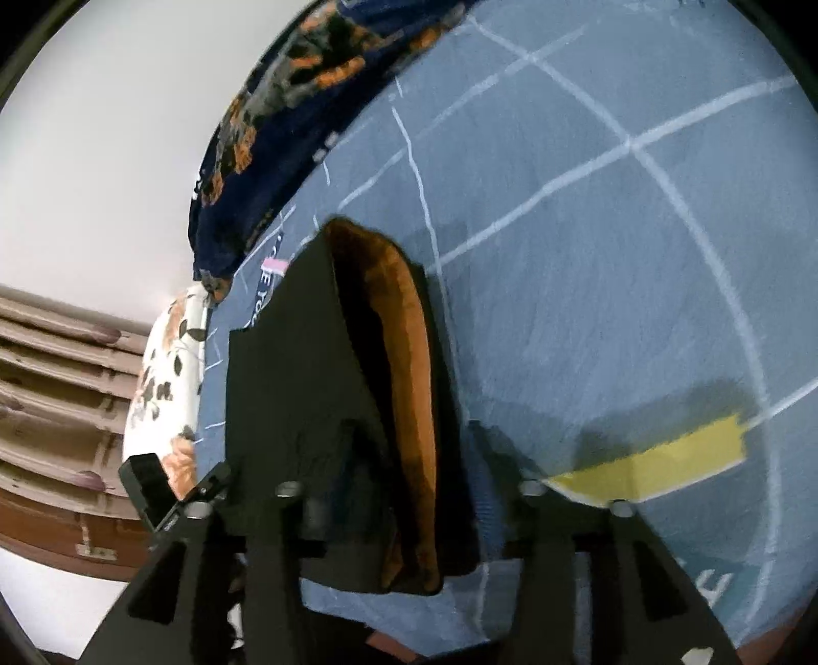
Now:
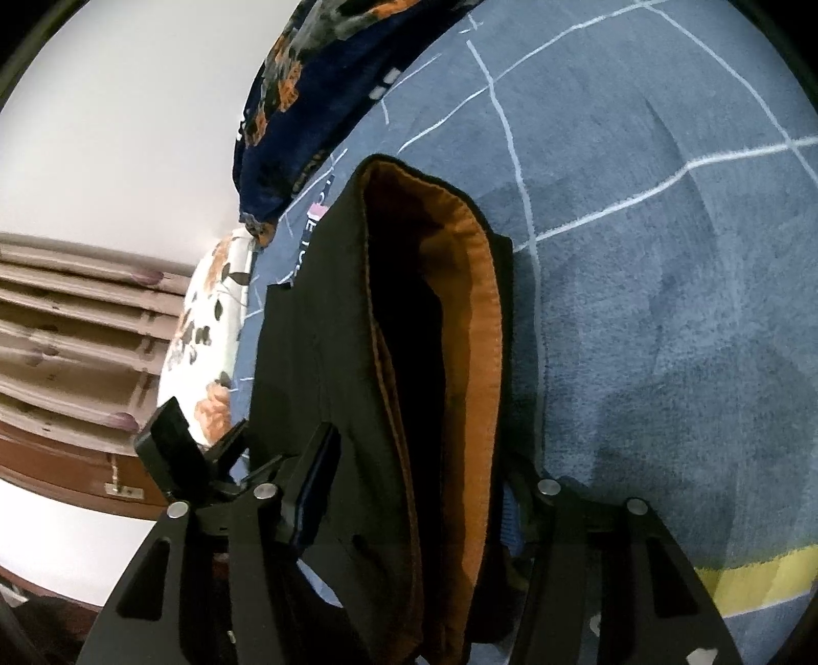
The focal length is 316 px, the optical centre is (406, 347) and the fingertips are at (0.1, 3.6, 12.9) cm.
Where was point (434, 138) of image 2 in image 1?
[367, 193]
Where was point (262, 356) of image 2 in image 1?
[232, 398]
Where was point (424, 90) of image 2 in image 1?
[357, 152]
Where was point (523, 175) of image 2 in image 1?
[430, 217]
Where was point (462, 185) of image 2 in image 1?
[389, 231]
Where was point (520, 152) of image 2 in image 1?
[429, 200]
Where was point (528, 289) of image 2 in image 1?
[438, 297]
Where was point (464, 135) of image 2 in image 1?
[389, 189]
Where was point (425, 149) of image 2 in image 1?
[360, 204]
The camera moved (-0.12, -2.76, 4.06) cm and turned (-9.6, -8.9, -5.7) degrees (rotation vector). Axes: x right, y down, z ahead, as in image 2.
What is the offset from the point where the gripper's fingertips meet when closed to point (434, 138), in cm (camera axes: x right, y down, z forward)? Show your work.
Same point in image 1: (367, 193)
Lens distortion: too large to triangulate
Estimated depth ≈ 17.7 cm
Right of the camera ≈ 1.9 cm
Down from the camera ≈ -14.0 cm
From the fingertips = (right, down, depth) - fingertips = (1.9, -14.0, 17.7) - (0.1, 3.6, 12.9) = (1.8, -17.6, 4.8) cm
Would closing now pinch that exact spot? no
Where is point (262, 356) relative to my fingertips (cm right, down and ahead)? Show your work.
Same point in image 1: (232, 398)
Lens distortion: too large to triangulate
Estimated depth ≈ 30.1 cm
Right of the camera ≈ -14.9 cm
Down from the camera ≈ 0.9 cm
From the fingertips = (right, down, depth) - fingertips = (-14.9, 0.9, 30.1) - (0.1, 3.6, 12.9) = (-15.0, -2.7, 17.2) cm
Would closing now pinch that exact spot? no
